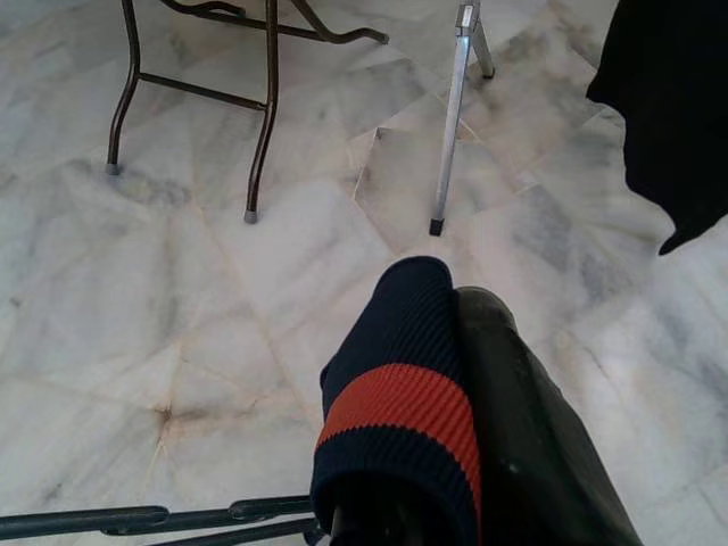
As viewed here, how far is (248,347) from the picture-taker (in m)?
0.83

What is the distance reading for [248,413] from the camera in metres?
0.78

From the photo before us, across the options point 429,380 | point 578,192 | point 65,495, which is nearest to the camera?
point 429,380

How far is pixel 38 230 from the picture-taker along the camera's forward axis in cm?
103.0

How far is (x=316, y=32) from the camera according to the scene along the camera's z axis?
0.92 metres

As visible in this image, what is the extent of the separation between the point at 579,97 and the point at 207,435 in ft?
3.29

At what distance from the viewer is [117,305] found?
907 mm

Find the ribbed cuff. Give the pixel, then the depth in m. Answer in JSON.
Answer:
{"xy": [398, 398], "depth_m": 0.060}

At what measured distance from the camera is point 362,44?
1157 millimetres

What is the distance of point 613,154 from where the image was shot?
0.91 metres

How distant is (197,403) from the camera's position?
0.80 m

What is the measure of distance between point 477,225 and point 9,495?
3.082 feet

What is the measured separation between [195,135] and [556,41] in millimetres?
882

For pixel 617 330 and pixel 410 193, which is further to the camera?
pixel 410 193

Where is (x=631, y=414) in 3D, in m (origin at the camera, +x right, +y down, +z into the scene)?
(0.409, 0.226, 0.694)

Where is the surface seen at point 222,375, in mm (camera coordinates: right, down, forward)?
(-253, 195, 812)

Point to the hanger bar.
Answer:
(149, 518)

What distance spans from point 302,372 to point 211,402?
16.8 centimetres

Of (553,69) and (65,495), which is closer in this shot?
(65,495)
